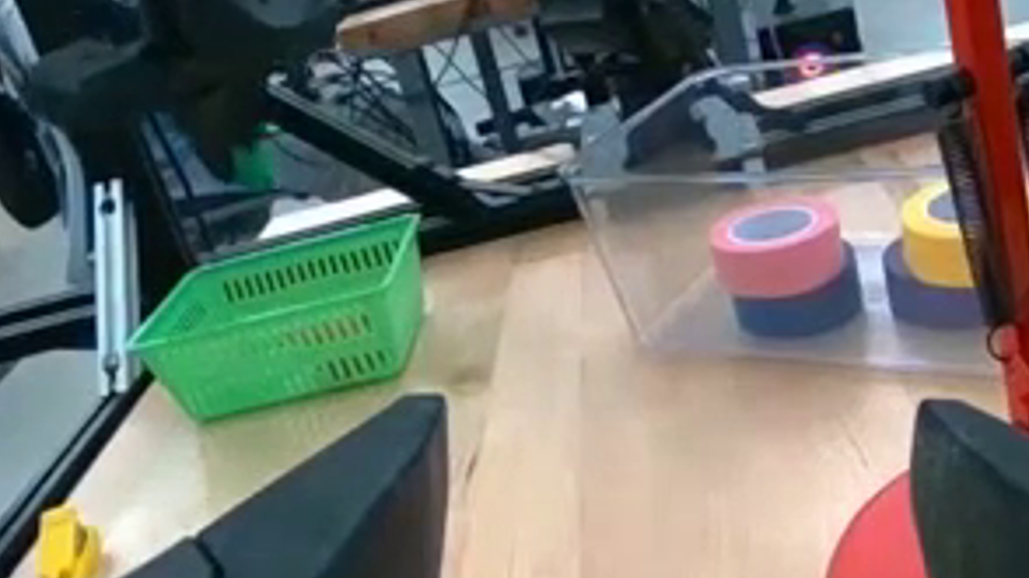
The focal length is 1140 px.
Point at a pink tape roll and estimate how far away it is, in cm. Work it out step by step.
Pixel: (778, 243)
Endpoints: (712, 248), (845, 248)
Size in the image = 845 − 712 = 133 px
Physical size ≈ 5.6 cm
Distance from the camera = focal length × physical size ÷ size in the image = 1140 × 5.6 ÷ 133 = 48.0 cm
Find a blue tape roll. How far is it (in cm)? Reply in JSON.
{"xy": [810, 313], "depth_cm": 49.5}
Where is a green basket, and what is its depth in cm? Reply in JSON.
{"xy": [288, 324], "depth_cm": 59.7}
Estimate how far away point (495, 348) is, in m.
0.61
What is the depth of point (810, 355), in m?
0.51
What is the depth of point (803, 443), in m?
0.45
